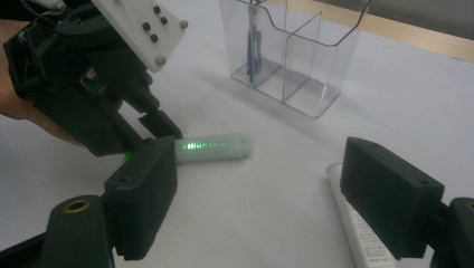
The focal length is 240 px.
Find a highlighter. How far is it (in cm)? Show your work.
Pixel: (216, 147)
Edge pixels: (212, 135), (214, 160)
Apparent size = √((214 − 212)² + (160 − 135)²) = 25 px
Physical size ≈ 2.5 cm
Distance = focal length × physical size ÷ apparent size = 240 × 2.5 ÷ 25 = 24.0 cm
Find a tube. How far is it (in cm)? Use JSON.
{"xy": [358, 229], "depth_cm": 16.3}
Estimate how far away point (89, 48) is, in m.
0.134
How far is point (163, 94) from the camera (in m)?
0.304
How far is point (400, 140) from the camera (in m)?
0.232
